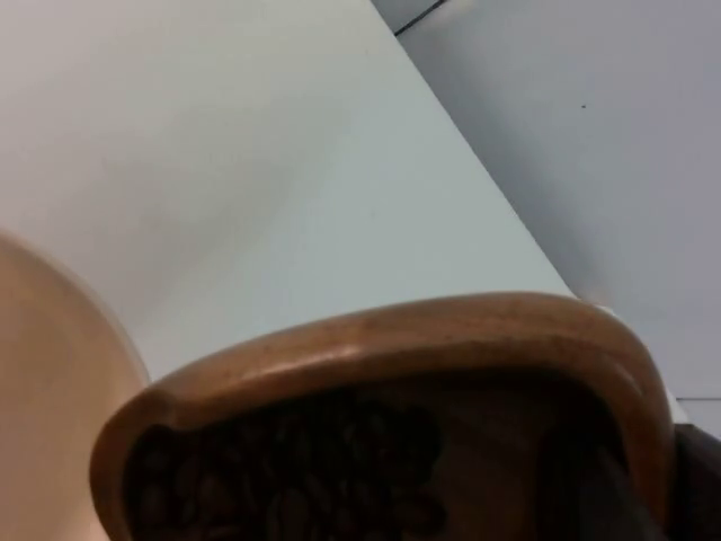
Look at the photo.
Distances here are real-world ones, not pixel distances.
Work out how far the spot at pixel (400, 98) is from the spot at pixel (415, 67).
3.3 cm
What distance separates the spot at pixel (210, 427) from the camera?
12.1 cm
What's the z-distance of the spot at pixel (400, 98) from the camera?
49.6 cm
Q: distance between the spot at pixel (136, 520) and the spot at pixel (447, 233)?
40.2 cm
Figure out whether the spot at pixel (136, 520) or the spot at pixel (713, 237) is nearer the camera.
the spot at pixel (136, 520)
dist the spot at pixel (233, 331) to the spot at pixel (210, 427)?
28.2 cm
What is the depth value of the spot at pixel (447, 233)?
50.4 cm
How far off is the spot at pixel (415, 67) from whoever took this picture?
51.1 cm
